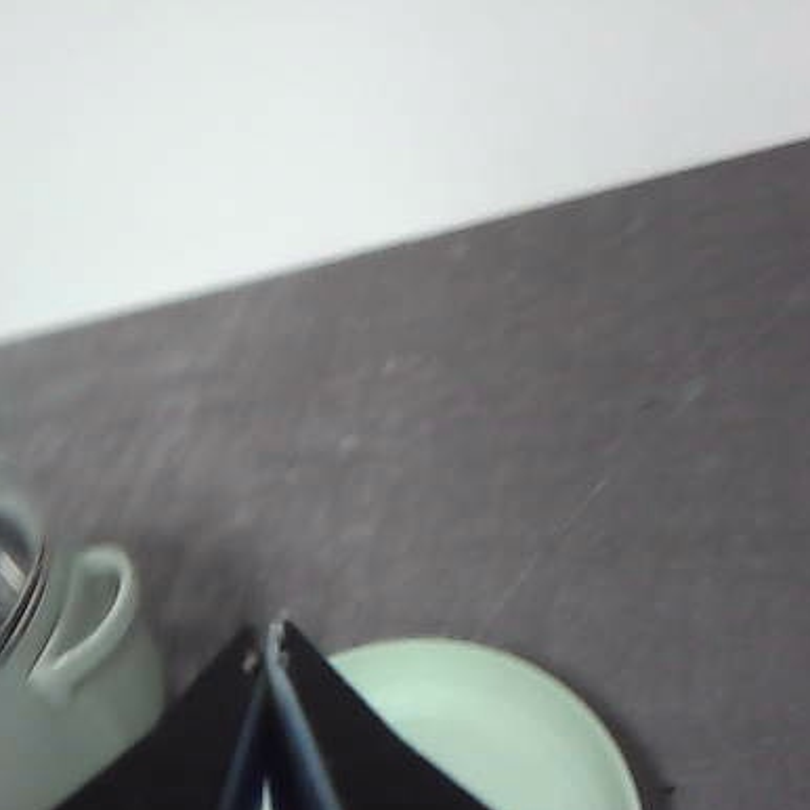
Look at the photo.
Operator: What's the along-axis gap between the gripper tips and the plate at (462, 752) in mm?
Robot: 226
Operator: How should I move — left/right, up/down — so the gripper aims at the plate at (462, 752) in mm? Positive means right and down.
Robot: [86, 195]
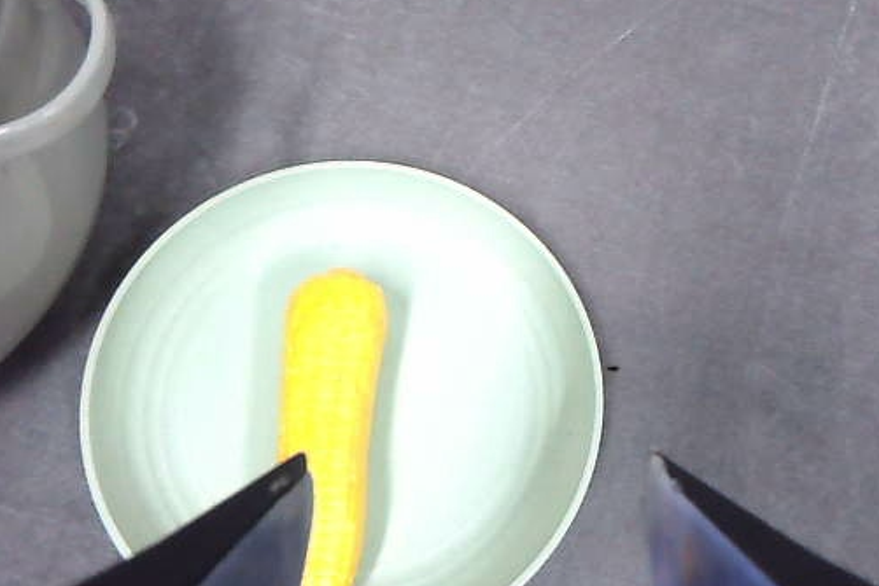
Operator: What's the along-axis gap between the gripper tips and the plate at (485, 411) in mm?
Robot: 182
